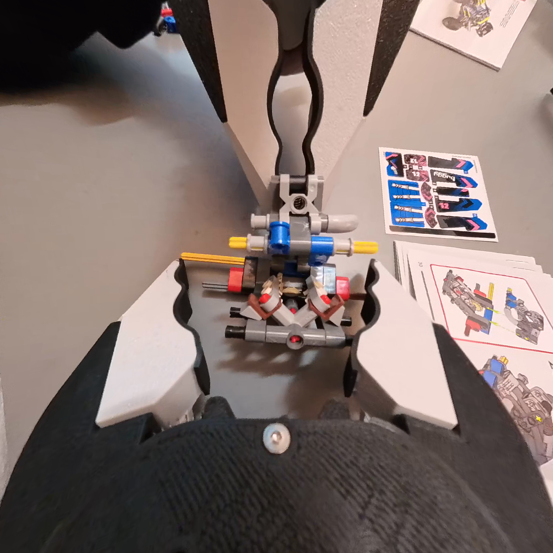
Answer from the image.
Q1. So how far away from us is the spot at pixel x=460, y=269 in this picture? Measure in centimeters. A rough figure will do. Spell it out.
A1. Sixteen centimetres

Q2. which is nearer, the spot at pixel x=402, y=62 or the spot at pixel x=217, y=139
A2. The spot at pixel x=217, y=139

Q3. Depth order question: does the spot at pixel x=31, y=327 come after the spot at pixel x=394, y=319 going away from the camera? Reply YES or NO.
A3. YES

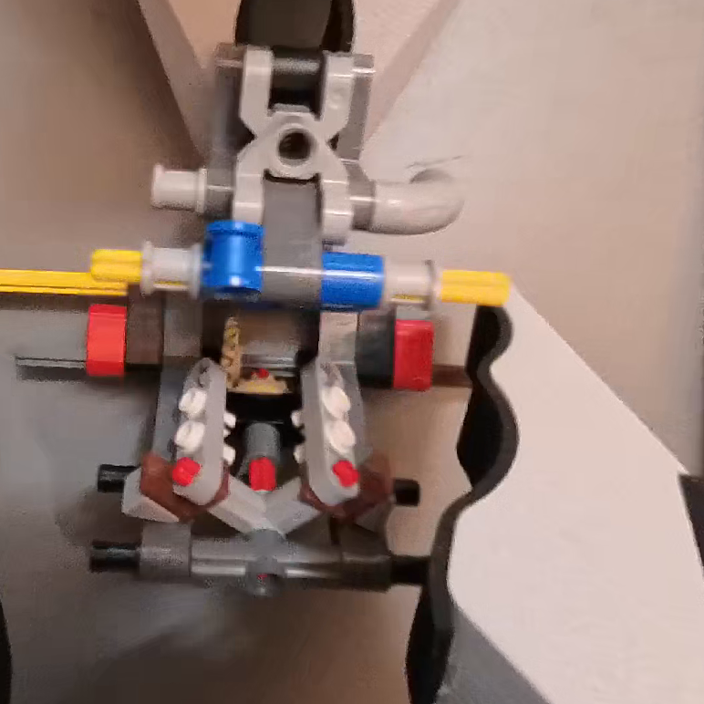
Q4. So how far away from us is the spot at pixel x=516, y=644 in this picture? Measure in centimeters. A rough figure will do. Spell it out.
A4. Seven centimetres

Q5. which is nearer, the spot at pixel x=541, y=135 or the spot at pixel x=602, y=437
A5. The spot at pixel x=602, y=437

Q6. Depth order question: does the spot at pixel x=681, y=46 come after the spot at pixel x=242, y=174 going away from the camera? Reply YES or NO.
A6. YES

